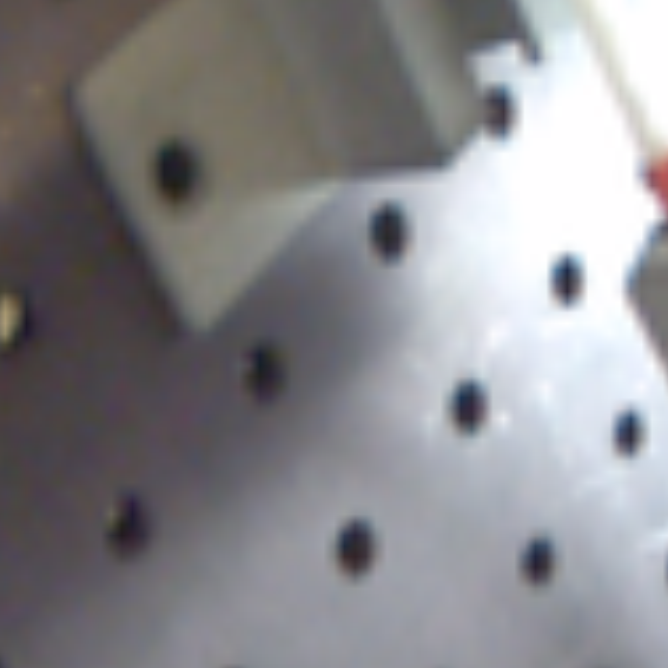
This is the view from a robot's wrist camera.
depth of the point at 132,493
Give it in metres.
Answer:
0.146
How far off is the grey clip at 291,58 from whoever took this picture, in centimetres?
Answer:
14.6
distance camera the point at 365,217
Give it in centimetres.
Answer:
15.9
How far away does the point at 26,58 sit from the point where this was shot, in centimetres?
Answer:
13.4
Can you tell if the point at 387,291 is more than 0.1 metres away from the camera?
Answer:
yes
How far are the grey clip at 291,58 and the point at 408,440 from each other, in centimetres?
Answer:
4.6
